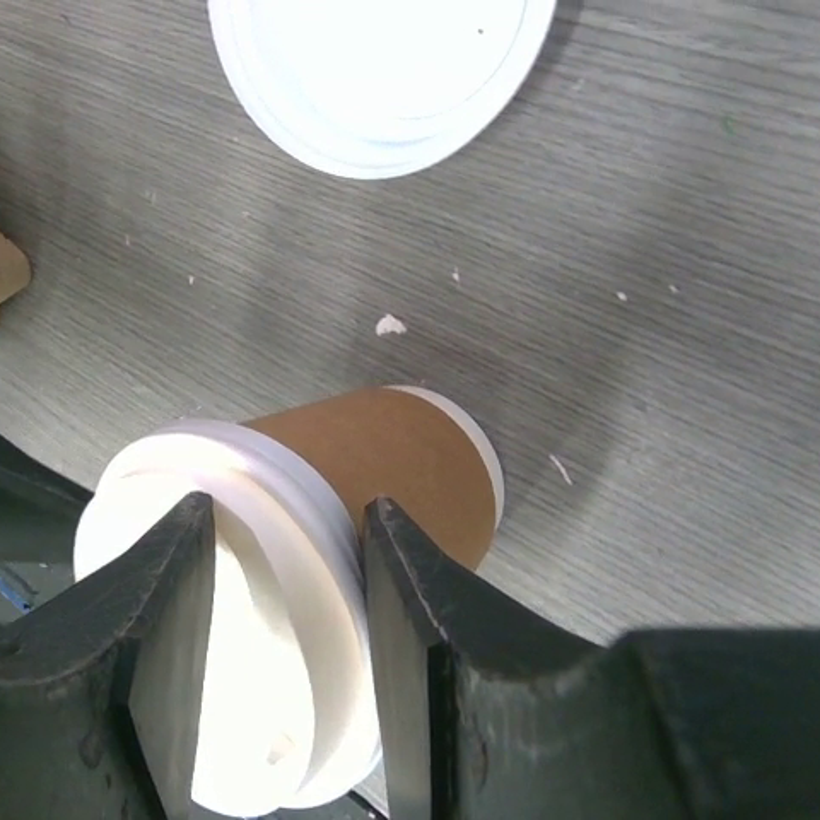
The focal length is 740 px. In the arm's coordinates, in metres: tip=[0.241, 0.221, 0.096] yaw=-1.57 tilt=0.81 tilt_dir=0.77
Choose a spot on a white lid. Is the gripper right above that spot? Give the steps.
White lid: at (374, 81)
Spot straight below the gripper: (328, 485)
Offset right in the image ~ -0.029 m, after correcting for the viewing angle (in raw pixels, the point is right of the landing spot)
Offset up in the image ~ 0.087 m
Image right, in the arm's axes = (cos(yaw), sin(yaw)) = (cos(-1.57), sin(-1.57)) = (0.001, -1.000)
Image up, in the arm's axes = (-sin(yaw), cos(yaw)) = (1.000, 0.001)
Move = offset right * image right + offset up * image up = -0.029 * (0.001, -1.000) + 0.087 * (1.000, 0.001) = (0.087, 0.029) m
Target = tip + move = (0.241, 0.221) + (0.087, 0.029) = (0.328, 0.250) m
Distance to move = sqrt(0.087**2 + 0.029**2) = 0.092 m
Lined up (within 0.02 m)? 0.092 >= 0.02, so no
